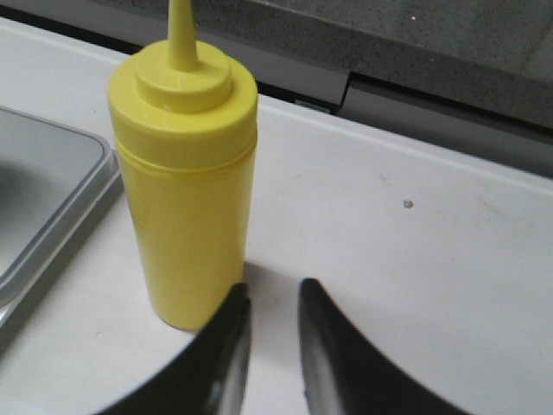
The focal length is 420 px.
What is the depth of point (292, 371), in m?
0.26
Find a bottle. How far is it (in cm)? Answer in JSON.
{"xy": [183, 99], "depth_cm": 15.7}
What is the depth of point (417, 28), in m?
0.38
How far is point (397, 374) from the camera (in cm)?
7.1
